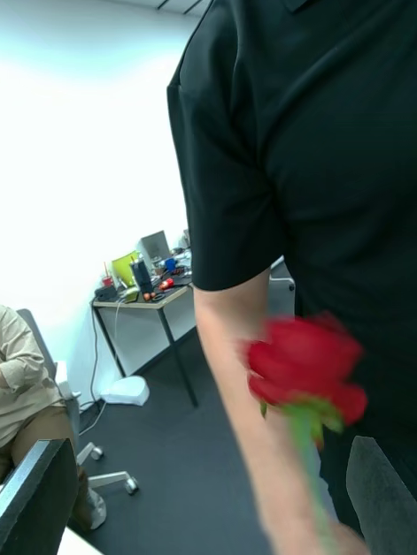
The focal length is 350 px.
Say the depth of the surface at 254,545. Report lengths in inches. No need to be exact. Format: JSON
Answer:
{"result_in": 47}
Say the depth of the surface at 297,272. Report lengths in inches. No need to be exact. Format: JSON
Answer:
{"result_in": 14}
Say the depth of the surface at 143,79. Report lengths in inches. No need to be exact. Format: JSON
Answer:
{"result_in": 108}
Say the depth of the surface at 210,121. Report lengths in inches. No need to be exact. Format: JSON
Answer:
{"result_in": 11}
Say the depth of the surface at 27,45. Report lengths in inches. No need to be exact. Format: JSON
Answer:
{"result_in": 83}
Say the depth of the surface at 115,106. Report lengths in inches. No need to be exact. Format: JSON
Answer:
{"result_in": 100}
